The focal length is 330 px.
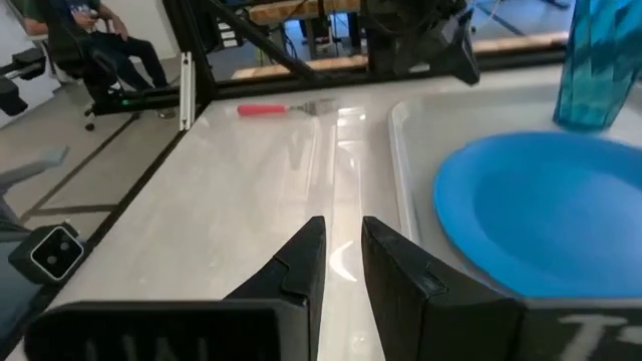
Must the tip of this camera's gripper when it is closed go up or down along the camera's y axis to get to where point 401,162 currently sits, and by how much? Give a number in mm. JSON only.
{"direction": "up", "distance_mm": 39}

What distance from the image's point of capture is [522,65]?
600 millimetres

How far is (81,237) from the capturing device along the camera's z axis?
0.386 m

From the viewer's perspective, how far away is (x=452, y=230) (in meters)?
0.302

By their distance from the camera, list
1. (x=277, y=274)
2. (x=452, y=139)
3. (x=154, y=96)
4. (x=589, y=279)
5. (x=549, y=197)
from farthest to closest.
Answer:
(x=154, y=96), (x=452, y=139), (x=549, y=197), (x=589, y=279), (x=277, y=274)

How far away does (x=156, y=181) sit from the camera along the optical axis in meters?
0.485

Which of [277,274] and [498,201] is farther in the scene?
[498,201]

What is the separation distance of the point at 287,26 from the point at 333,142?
141.6 centimetres

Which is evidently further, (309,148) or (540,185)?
(309,148)

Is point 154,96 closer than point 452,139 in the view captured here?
No

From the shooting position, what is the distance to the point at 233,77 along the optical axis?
75.9 centimetres

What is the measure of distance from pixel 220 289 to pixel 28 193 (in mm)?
2698

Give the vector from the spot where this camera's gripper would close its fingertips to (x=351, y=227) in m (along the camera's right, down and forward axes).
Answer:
(0.023, 0.032, 0.239)

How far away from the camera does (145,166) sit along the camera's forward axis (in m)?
0.530

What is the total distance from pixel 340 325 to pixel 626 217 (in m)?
0.284

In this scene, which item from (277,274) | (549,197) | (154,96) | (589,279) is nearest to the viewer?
(277,274)

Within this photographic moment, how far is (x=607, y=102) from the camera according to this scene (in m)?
0.397

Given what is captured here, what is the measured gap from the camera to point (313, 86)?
66.6 centimetres

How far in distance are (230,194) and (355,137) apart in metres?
0.201

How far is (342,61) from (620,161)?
54.7 centimetres

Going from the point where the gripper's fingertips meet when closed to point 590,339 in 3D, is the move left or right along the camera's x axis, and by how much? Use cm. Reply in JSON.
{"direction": "right", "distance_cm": 2.0}

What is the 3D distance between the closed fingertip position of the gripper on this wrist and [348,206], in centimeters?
26.8

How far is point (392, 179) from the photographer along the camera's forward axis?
0.401 meters

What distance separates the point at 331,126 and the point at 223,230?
25.2cm

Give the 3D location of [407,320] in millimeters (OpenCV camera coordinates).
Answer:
(18, 29, 66)

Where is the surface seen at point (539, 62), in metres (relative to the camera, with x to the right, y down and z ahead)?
(0.402, -0.215, 0.594)

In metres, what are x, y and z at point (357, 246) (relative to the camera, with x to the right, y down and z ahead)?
(0.038, 0.066, 0.327)
